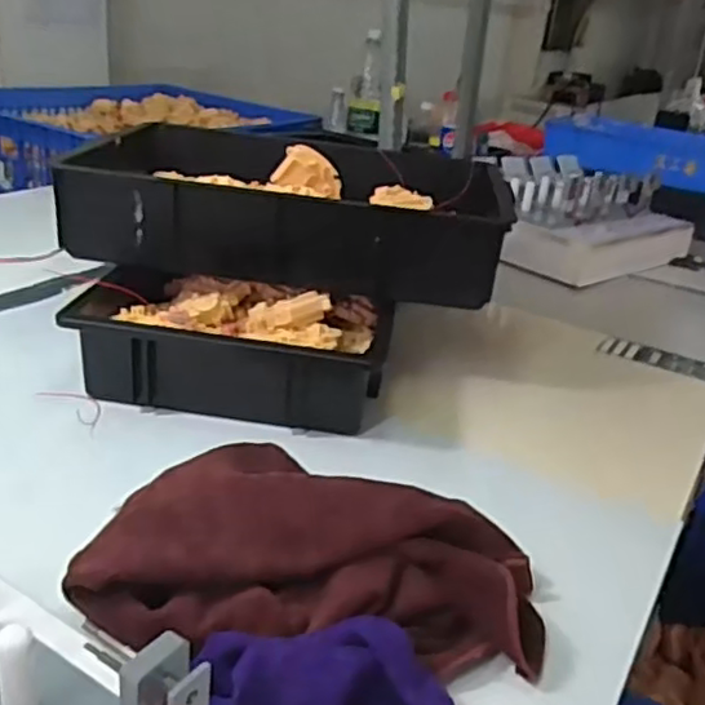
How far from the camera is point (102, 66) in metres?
2.474

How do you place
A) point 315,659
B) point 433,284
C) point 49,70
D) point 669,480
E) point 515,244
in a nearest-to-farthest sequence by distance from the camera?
1. point 315,659
2. point 669,480
3. point 433,284
4. point 515,244
5. point 49,70

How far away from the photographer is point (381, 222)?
783 millimetres

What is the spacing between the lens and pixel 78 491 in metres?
0.646

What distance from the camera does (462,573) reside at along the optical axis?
0.528 m

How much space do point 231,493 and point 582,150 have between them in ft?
4.656

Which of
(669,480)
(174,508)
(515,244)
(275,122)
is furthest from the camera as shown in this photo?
(275,122)

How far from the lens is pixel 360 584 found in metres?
0.523

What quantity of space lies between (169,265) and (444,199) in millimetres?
393

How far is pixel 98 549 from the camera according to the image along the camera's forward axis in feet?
1.661

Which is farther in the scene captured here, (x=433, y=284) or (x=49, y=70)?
(x=49, y=70)

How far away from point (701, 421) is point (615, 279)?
0.509 m

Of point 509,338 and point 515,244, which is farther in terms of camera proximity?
point 515,244

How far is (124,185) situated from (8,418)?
25.5 cm

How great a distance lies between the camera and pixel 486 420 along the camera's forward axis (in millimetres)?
838

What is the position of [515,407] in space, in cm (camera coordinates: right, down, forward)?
(18.3, 6.1, 87.4)

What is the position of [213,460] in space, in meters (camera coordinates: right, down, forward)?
(-0.101, 0.078, 0.574)

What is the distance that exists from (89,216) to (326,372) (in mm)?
304

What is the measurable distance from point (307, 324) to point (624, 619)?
0.418 metres

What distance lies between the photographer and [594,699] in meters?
0.497

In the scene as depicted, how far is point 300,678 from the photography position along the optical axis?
0.421 meters

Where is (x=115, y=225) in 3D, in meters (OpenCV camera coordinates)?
(-0.244, -0.131, 0.815)

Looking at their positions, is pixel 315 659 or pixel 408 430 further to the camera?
pixel 408 430
